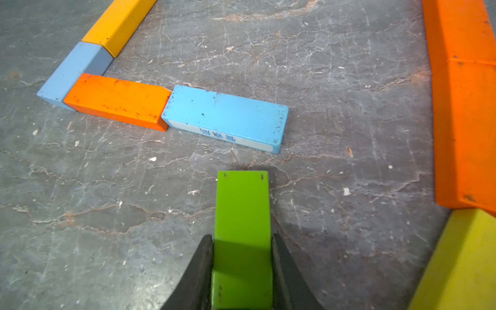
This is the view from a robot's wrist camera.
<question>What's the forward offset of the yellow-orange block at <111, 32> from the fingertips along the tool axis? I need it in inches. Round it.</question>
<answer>5 inches</answer>
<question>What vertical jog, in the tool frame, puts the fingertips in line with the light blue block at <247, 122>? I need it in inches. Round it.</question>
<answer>up: 2 inches</answer>
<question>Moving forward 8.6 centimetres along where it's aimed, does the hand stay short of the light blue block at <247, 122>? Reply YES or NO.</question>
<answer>NO</answer>
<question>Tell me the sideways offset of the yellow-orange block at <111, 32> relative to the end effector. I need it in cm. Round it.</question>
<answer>left: 13 centimetres</answer>
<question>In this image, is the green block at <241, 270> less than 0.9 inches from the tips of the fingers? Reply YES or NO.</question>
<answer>YES</answer>
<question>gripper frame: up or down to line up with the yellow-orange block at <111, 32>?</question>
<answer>up</answer>
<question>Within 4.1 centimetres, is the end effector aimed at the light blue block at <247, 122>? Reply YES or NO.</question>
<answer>NO</answer>
